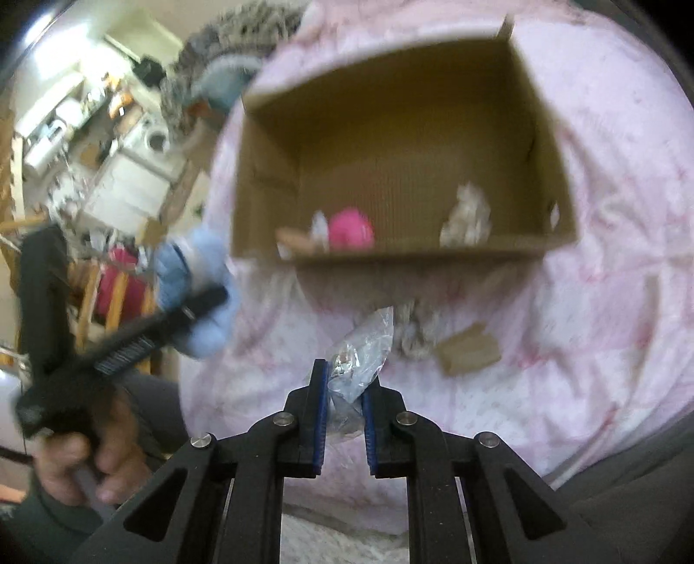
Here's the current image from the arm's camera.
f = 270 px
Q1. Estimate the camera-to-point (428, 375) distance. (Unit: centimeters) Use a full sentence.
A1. Seen from the camera, point (428, 375) lies at a depth of 20.5 cm.

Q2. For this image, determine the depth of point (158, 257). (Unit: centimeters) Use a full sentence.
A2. The distance from the camera to point (158, 257) is 14.3 cm.

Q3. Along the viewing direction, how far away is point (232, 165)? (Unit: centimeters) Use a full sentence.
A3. The distance between the lens and point (232, 165) is 41.3 cm.

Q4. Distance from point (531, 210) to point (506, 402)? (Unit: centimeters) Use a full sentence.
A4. As the crow flies, point (506, 402) to point (531, 210) is 17.0 cm.

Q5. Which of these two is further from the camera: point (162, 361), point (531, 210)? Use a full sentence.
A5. Of point (162, 361) and point (531, 210), the one sitting further away is point (162, 361).

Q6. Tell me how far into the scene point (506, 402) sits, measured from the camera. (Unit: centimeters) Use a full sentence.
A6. The distance between the lens and point (506, 402) is 16.1 cm.

